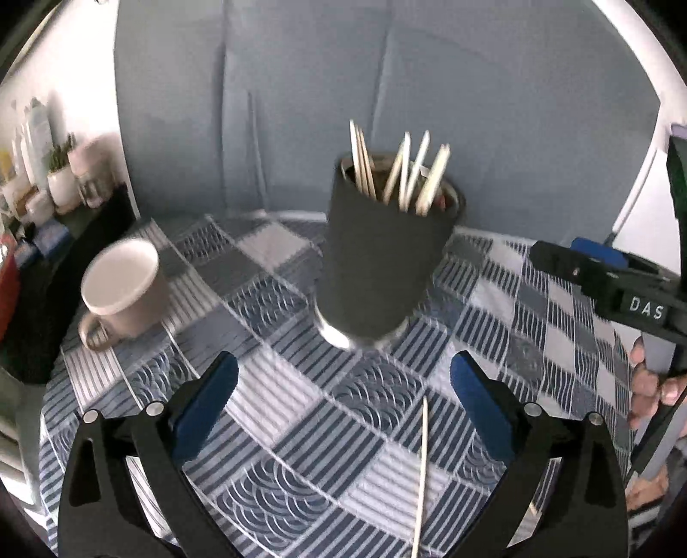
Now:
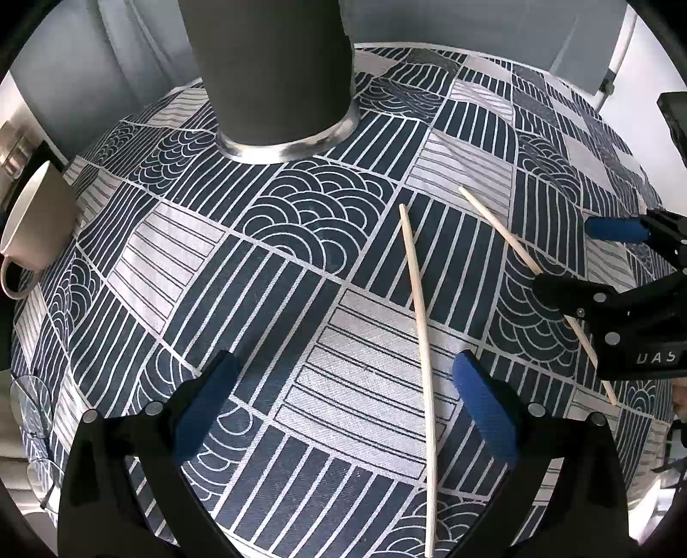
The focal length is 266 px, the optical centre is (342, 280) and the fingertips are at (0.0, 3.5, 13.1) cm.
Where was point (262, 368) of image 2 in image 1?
[338, 477]
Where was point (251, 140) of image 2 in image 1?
[337, 324]
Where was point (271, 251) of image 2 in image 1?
[349, 414]
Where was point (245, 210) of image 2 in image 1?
[334, 382]
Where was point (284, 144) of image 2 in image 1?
[361, 337]
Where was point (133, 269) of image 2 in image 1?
[243, 396]
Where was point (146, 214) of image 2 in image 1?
[252, 352]
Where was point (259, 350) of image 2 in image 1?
[339, 468]
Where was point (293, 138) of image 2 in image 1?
[367, 334]
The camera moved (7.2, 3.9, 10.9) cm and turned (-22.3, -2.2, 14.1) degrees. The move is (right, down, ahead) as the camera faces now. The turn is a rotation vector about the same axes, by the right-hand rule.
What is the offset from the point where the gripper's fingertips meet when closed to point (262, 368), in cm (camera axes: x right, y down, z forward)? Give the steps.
Same point in image 1: (338, 477)
Lens distortion: too large to triangulate
Estimated depth ≈ 11.4 cm
Right of the camera ≈ -3.7 cm
Down from the camera ≈ 4.1 cm
Offset = (right, down, depth) - fingertips = (-3.7, 4.1, 11.4) - (0.0, 3.5, 13.1) = (-3.7, 0.6, -1.7) cm
Would closing now pinch that exact spot? maybe
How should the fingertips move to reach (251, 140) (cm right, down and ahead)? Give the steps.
Same point in image 1: (337, 324)
Lens distortion: too large to triangulate
Estimated depth ≈ 15.4 cm
Right of the camera ≈ -6.1 cm
Down from the camera ≈ -9.5 cm
Offset = (right, down, depth) - fingertips = (-6.1, -9.5, 15.4) - (0.0, 3.5, 13.1) = (-6.1, -13.0, 2.3) cm
Would closing now pinch that exact spot? no
